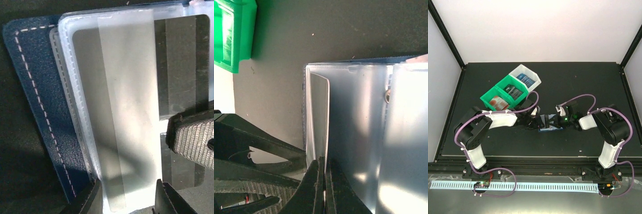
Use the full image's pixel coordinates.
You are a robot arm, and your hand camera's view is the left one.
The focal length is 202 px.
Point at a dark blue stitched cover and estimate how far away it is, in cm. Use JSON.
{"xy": [40, 90], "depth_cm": 7.4}
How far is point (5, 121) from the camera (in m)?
0.07
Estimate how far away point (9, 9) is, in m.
0.07
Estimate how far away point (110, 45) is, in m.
0.07
